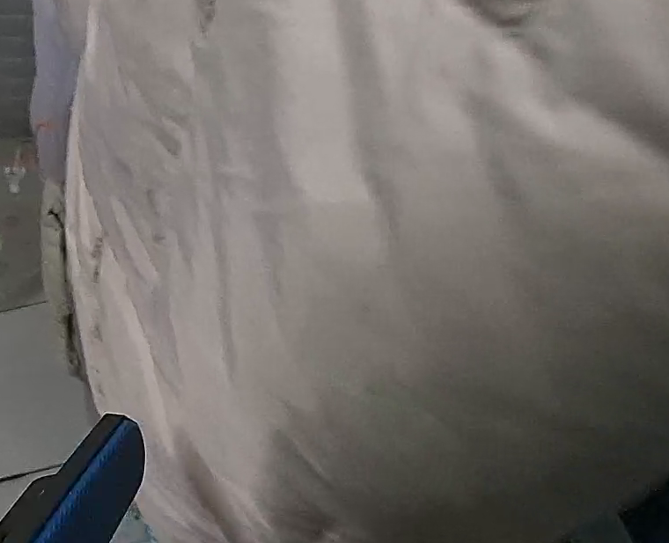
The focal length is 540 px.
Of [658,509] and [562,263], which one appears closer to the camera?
[562,263]

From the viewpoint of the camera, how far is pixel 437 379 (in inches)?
2.20

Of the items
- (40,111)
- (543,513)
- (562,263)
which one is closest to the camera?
(562,263)

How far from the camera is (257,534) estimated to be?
112 millimetres

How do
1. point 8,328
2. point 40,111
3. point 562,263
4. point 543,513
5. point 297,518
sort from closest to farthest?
1. point 562,263
2. point 543,513
3. point 297,518
4. point 40,111
5. point 8,328

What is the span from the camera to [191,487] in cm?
14.4

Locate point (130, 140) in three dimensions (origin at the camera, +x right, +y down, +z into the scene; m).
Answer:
(-0.047, -0.029, 0.114)

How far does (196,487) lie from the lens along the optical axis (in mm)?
138

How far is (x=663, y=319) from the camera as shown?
1.53 inches

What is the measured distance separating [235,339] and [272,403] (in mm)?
13

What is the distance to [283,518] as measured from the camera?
97 millimetres

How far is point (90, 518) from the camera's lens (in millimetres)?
84

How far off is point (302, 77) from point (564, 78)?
0.032 m

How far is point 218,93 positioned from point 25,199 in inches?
83.14

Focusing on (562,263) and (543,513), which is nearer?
(562,263)

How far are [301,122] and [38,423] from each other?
2285mm

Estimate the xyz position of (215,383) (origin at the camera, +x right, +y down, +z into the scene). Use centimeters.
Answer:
(-2.3, 2.1, 10.0)

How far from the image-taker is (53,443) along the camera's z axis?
1.878 m

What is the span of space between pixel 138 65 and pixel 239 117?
0.045m

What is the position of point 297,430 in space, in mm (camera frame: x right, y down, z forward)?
(-6, 23, 77)

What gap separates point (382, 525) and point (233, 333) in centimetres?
3.9

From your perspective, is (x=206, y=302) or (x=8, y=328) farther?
(x=8, y=328)

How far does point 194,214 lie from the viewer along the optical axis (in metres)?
0.093
